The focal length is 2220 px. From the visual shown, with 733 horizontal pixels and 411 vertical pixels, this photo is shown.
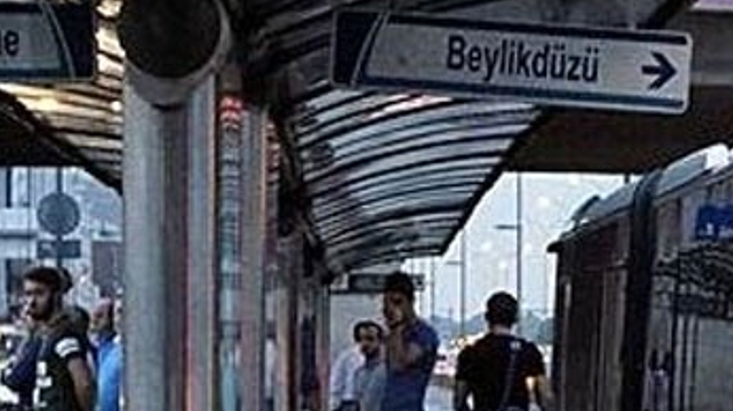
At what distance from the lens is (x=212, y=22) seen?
6.12 metres

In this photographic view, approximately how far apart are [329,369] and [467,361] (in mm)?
10229

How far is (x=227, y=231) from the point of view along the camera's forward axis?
6.92 meters

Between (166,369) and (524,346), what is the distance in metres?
7.48

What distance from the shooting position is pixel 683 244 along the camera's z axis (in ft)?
48.1

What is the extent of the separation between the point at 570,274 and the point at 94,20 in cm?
1506

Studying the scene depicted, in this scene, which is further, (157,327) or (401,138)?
(401,138)

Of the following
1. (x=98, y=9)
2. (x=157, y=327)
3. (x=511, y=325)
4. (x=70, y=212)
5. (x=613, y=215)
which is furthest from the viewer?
(x=70, y=212)

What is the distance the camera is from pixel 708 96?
29503mm

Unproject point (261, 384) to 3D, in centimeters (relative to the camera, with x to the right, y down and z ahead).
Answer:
(-43, 73, 905)

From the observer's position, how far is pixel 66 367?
13.1 metres

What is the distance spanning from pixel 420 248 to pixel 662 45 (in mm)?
22141

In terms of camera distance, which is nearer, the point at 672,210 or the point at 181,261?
the point at 181,261

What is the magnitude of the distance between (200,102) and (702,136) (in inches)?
1166

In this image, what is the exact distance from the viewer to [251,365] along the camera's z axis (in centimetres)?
865

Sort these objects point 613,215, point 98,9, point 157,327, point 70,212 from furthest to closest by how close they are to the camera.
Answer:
point 70,212 → point 613,215 → point 98,9 → point 157,327

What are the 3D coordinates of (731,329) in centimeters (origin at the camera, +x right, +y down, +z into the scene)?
(204, 69, 1236)

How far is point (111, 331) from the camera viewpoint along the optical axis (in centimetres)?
1601

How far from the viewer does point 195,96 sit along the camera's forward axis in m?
6.28

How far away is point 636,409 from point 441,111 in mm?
4587

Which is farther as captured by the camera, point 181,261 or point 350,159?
point 350,159

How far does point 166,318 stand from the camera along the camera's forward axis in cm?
626

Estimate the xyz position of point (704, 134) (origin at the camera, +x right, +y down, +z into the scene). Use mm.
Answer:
(5342, -1121, 35072)
